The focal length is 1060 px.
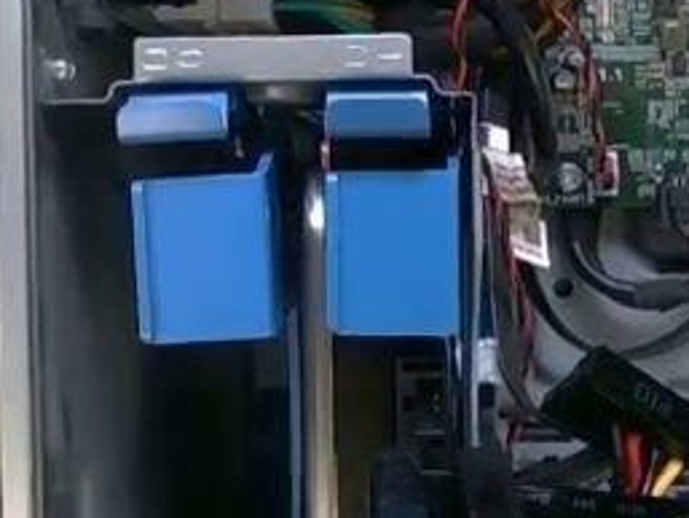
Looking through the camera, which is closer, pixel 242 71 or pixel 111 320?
pixel 242 71

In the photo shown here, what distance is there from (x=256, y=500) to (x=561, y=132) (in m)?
0.13

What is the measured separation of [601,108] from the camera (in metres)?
0.30

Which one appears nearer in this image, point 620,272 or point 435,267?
point 435,267

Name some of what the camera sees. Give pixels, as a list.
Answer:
- disk (365, 420)

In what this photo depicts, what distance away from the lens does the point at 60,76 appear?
0.573 feet

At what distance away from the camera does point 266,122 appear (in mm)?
178

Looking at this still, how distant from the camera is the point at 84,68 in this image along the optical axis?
0.595 feet

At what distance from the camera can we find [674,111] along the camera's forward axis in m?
0.30

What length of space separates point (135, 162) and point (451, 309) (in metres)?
0.06

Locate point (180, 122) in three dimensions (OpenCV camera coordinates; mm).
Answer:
(-25, -21, 165)

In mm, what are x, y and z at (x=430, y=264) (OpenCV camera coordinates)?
(14, 1, 169)

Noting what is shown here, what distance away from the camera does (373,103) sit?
16.3 cm

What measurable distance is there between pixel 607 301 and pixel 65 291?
181 millimetres

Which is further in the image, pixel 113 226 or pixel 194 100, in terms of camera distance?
pixel 113 226

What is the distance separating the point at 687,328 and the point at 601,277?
3.0 centimetres

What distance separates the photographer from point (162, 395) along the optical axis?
0.25m

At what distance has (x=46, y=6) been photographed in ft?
0.56
